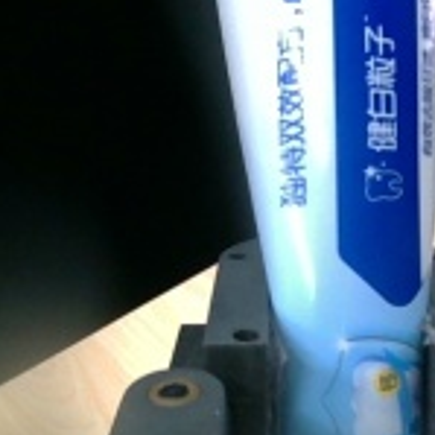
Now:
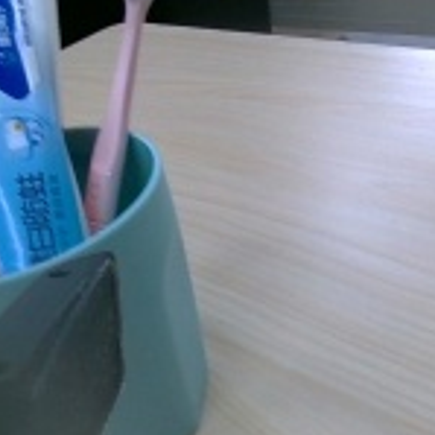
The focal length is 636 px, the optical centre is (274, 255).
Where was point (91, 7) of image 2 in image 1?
hidden
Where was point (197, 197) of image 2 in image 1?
out of view
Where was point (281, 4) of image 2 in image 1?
out of view
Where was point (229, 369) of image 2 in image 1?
out of view
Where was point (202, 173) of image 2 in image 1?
out of view
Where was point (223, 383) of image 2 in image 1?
out of view
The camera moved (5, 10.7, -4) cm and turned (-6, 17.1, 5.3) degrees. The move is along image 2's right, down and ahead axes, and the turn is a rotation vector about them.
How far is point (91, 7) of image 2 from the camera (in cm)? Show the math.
Match in image 1: hidden, so can't triangulate
Depth by eye ≈ 109.8 cm
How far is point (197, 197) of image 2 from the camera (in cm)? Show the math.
Match in image 1: out of view, so can't triangulate
Depth by eye ≈ 36.5 cm
